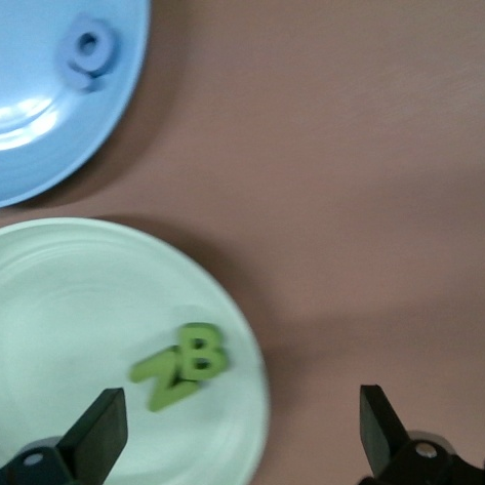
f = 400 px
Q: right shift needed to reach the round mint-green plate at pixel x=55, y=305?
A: no
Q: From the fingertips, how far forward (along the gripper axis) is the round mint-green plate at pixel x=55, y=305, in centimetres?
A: ~6.3 cm
